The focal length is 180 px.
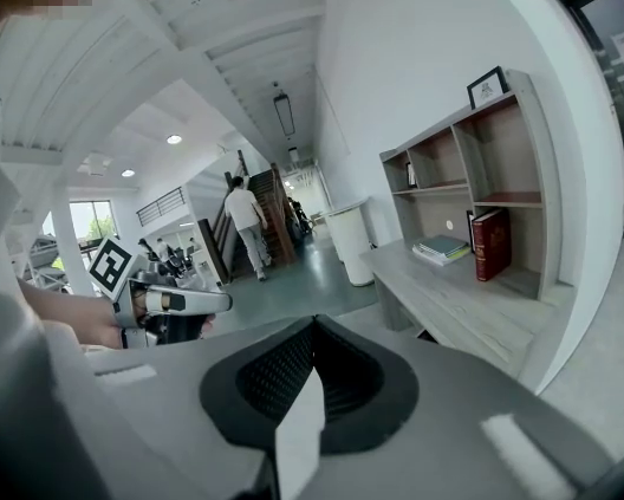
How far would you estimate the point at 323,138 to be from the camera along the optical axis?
2800 millimetres

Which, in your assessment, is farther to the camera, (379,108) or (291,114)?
(291,114)

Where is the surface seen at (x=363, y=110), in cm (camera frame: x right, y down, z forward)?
(40.6, -110.7, 114.1)

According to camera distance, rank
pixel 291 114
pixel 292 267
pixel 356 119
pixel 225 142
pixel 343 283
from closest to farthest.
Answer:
1. pixel 356 119
2. pixel 343 283
3. pixel 291 114
4. pixel 292 267
5. pixel 225 142

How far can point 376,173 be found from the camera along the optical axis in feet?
4.691

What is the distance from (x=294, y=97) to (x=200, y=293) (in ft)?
10.094

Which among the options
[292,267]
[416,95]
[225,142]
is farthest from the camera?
[225,142]

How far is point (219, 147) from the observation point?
180.74 inches

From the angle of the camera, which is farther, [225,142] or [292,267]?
[225,142]

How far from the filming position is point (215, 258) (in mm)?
3064

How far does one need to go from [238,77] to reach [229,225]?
2.946 meters

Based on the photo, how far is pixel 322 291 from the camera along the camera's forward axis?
1.833 m

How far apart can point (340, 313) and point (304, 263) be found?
5.235ft

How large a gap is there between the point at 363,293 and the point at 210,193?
12.034ft

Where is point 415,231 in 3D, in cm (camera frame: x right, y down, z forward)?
(69.5, -11.8, 108.7)

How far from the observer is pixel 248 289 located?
2.637 m

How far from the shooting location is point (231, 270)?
3.361m

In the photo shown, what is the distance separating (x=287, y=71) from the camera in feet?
5.190

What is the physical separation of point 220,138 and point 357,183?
4.899m

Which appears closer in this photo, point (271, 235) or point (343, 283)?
point (343, 283)

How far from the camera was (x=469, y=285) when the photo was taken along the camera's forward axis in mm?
505

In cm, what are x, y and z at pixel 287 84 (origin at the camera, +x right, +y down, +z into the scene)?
(-35.3, -222.7, 183.0)

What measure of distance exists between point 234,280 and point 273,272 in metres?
0.889
